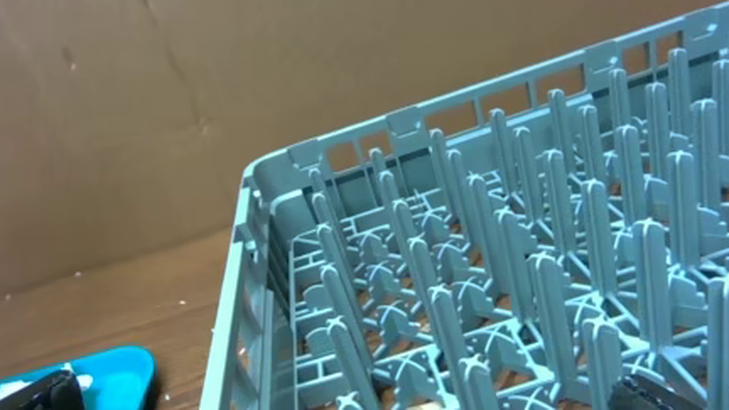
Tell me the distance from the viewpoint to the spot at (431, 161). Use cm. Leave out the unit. 51.8
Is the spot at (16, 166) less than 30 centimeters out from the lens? No.
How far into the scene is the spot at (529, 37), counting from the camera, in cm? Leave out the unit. 57.2
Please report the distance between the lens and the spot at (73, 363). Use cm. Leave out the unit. 44.6
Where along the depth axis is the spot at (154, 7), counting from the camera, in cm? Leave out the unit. 53.2
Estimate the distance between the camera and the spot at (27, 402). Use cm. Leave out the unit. 7.7
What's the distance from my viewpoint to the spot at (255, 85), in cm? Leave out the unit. 57.3
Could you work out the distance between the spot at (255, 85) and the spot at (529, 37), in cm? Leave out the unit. 28.9
